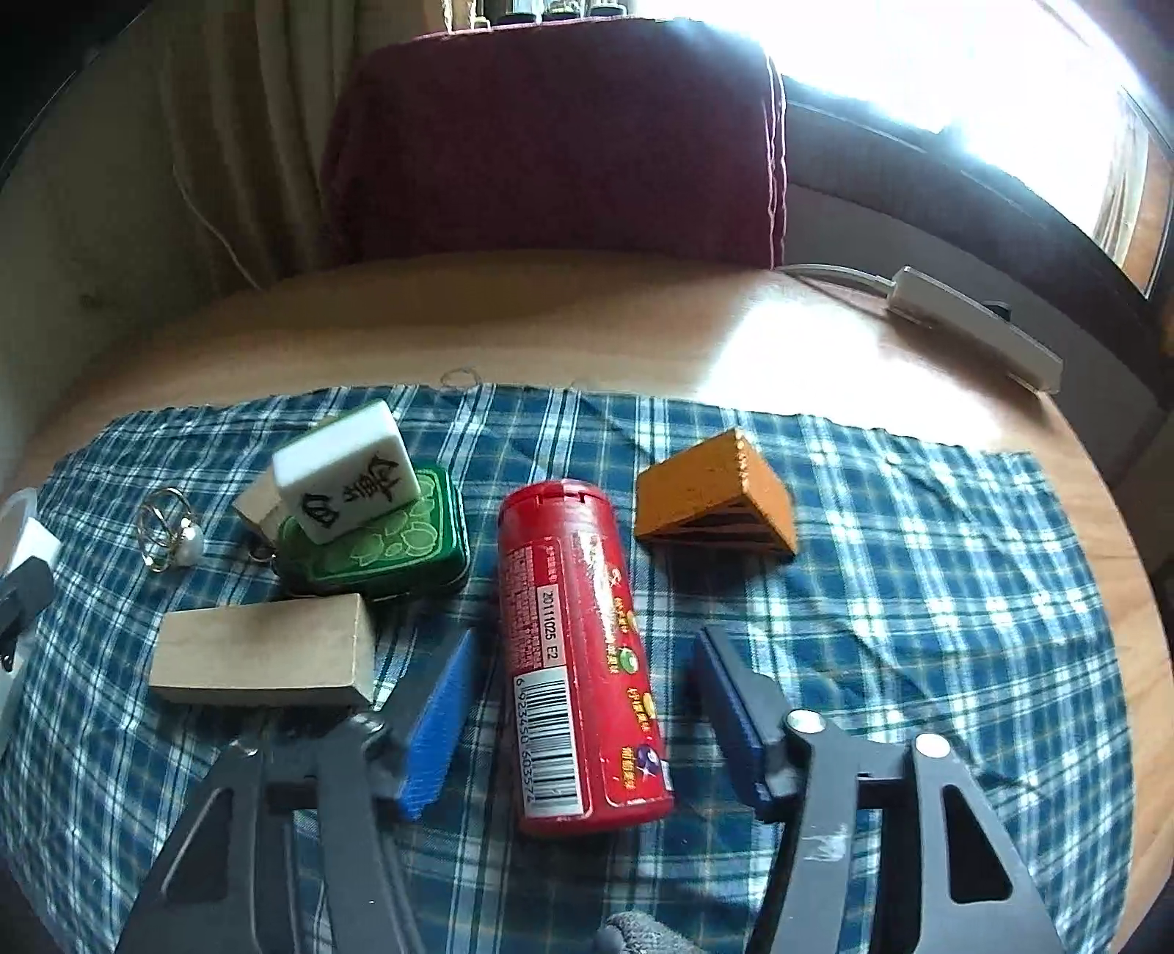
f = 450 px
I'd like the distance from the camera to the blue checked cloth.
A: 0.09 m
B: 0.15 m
B: 0.15 m
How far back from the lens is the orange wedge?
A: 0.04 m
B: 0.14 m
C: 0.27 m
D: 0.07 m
B: 0.14 m
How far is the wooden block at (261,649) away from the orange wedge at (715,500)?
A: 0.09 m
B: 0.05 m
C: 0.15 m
C: 0.15 m
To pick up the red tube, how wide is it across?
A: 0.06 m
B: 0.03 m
B: 0.03 m
